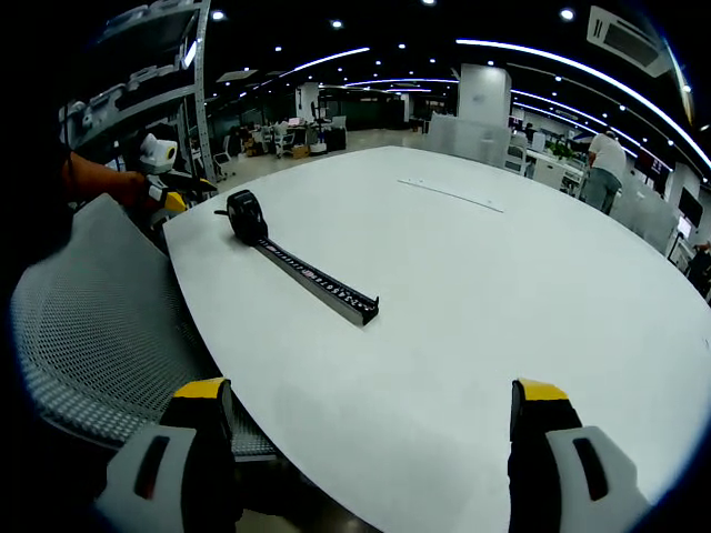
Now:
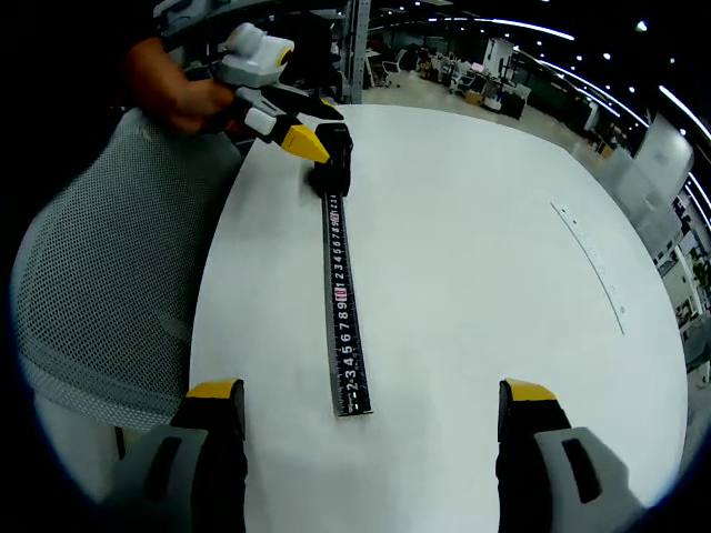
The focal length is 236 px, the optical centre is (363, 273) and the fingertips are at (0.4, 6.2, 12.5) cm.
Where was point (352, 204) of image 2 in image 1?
[280, 240]
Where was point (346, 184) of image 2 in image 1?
[265, 231]
